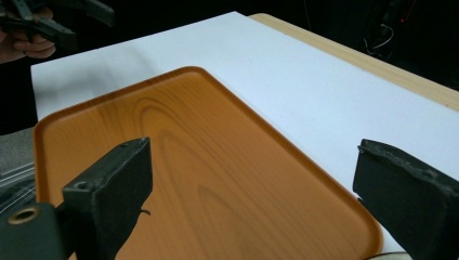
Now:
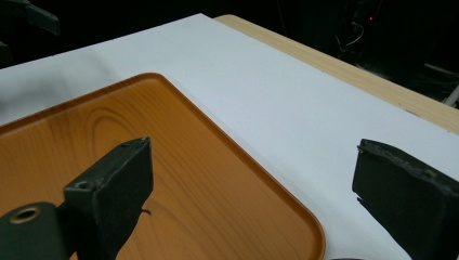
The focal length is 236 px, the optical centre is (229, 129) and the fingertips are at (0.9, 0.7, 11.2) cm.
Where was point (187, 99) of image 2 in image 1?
[230, 91]
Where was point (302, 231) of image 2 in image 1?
[355, 223]
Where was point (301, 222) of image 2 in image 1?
[353, 215]
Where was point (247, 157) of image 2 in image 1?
[294, 149]
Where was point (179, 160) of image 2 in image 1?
[225, 149]
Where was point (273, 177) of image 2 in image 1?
[321, 168]
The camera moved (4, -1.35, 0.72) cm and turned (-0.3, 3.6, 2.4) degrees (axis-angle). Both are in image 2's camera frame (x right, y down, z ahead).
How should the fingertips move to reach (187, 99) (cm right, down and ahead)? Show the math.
Same point in image 1: (230, 91)
Lens distortion: small
With the camera's turn undone = (230, 91) rotated by (0.3, -3.6, -2.4) degrees = (214, 90)
Shift in x = 214 - 187 = 27 px
Pixels from centre = 214 - 229 = -15 px
Depth = (focal length × move right - pixels from centre × move ahead) / shift = (236 × 4 - (-15) × 0.72) / 27 = (944 - (-10.8)) / 27 = 954.8 / 27 = 35.4 cm
Right of the camera = (x - centre x) × depth / focal length = (187 - 229) × 35.4 / 236 = -6.3 cm
Down from the camera = (y - centre y) × depth / focal length = (99 - 129) × 35.4 / 236 = -4.5 cm
Offset = (right, down, depth) - fingertips = (-6.3, -4.5, 35.4) - (0.9, 0.7, 11.2) = (-7.2, -5.2, 24.2) cm
Between the fingers? no
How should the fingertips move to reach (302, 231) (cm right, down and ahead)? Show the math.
Same point in image 1: (355, 223)
Lens distortion: small
With the camera's turn undone = (355, 223) rotated by (0.3, -3.6, -2.4) degrees = (340, 214)
Shift in x = 340 - 302 = 38 px
Pixels from centre = 340 - 229 = 111 px
Depth = (focal length × move right - pixels from centre × move ahead) / shift = (236 × 4 - 111 × 0.72) / 38 = (944 - 79.92) / 38 = 864.08 / 38 = 22.7 cm
Right of the camera = (x - centre x) × depth / focal length = (302 - 229) × 22.7 / 236 = 7.0 cm
Down from the camera = (y - centre y) × depth / focal length = (231 - 129) × 22.7 / 236 = 9.8 cm
Offset = (right, down, depth) - fingertips = (7.0, 9.8, 22.7) - (0.9, 0.7, 11.2) = (6.1, 9.1, 11.5) cm
Between the fingers? no
